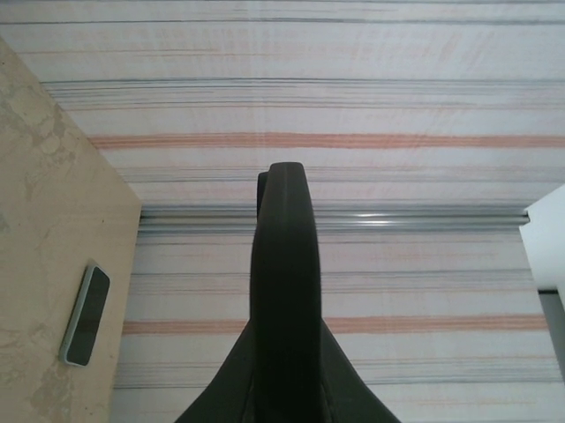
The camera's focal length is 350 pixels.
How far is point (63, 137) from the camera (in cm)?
49.7
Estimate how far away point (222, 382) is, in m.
0.063
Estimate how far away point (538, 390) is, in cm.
72.8
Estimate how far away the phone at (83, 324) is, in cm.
52.1
